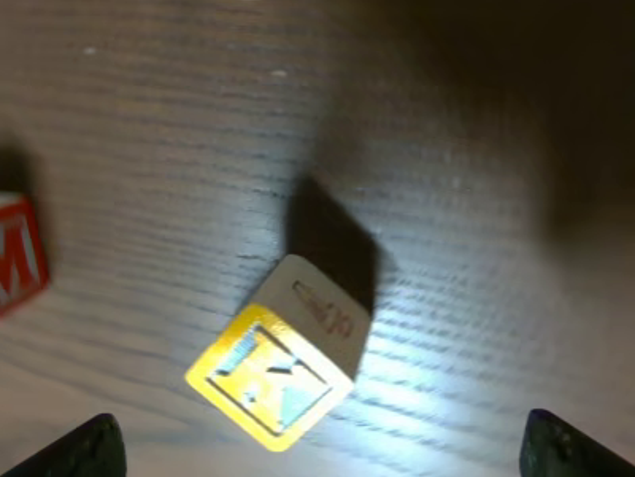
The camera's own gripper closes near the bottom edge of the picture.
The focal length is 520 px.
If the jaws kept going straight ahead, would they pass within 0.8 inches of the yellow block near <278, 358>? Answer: yes
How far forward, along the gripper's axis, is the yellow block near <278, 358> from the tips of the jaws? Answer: Something like 2.1 centimetres.
